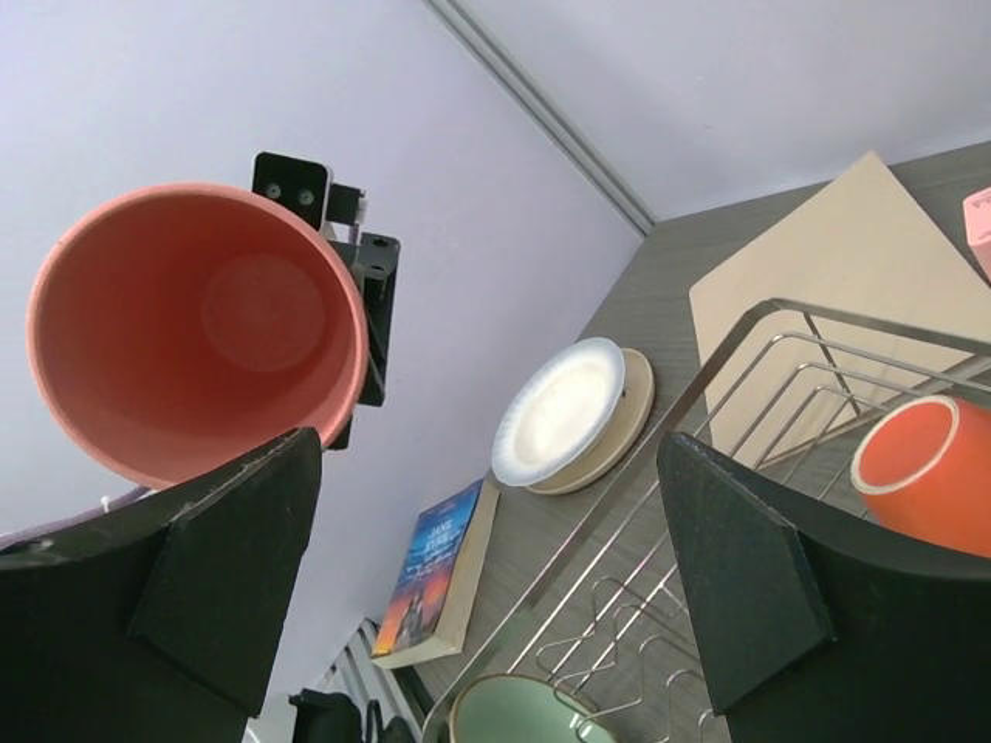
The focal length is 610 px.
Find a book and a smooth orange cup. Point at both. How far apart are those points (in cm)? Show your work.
Book: at (425, 623), depth ~ 66.3 cm
Smooth orange cup: at (920, 471), depth ~ 25.2 cm
Gap in the image plane ~ 34.9 cm
Depth gap = 66.3 - 25.2 = 41.1 cm
Distance = sqrt(gap in the image plane**2 + depth gap**2) = sqrt(34.9**2 + 41.1**2) = 53.9 cm
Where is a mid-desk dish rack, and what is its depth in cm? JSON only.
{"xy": [630, 666], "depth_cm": 46.8}
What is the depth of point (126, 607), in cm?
7.1
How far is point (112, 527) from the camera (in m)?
0.081
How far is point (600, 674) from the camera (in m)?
0.485
